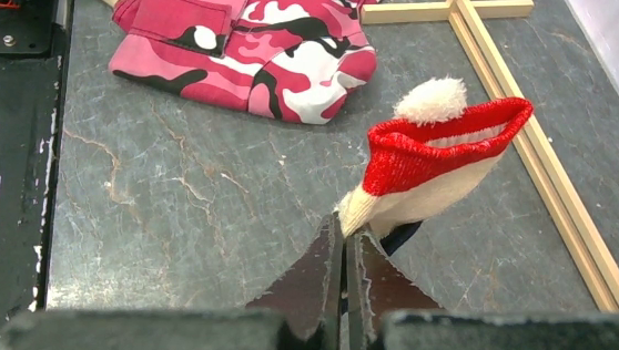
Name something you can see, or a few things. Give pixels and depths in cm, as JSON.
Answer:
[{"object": "sock", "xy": [439, 147], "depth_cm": 12.0}]

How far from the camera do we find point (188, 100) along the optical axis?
526mm

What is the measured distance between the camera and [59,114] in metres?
0.499

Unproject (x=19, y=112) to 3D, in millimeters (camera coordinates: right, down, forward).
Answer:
(-280, -61, 488)

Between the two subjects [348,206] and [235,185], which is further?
[235,185]

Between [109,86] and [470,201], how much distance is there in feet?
1.331

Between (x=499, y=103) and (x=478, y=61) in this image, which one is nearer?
(x=499, y=103)

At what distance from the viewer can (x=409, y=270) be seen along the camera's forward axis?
0.467 meters

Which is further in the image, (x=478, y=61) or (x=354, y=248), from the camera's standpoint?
(x=478, y=61)

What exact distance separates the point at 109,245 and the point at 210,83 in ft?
0.617

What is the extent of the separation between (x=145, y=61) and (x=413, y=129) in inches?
17.55

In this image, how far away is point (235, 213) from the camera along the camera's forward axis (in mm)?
471

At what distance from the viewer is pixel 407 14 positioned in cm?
63.2

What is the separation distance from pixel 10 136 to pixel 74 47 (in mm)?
124

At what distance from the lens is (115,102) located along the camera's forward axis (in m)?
0.511

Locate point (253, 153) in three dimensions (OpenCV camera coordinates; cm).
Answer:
(-5.7, -2.3, 50.6)

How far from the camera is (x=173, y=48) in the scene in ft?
1.709

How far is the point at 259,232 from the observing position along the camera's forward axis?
1.525 feet
